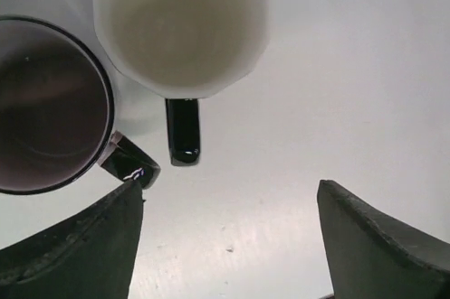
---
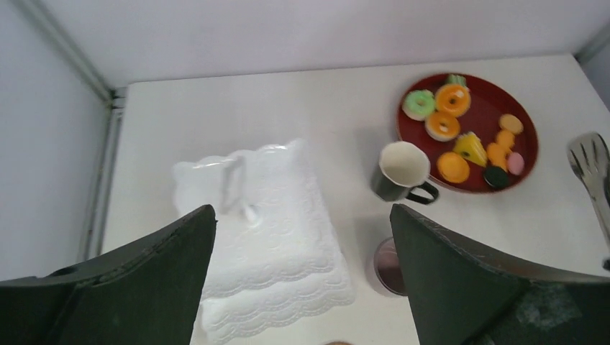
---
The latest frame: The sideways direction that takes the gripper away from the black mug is left.
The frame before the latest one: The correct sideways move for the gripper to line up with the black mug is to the left.
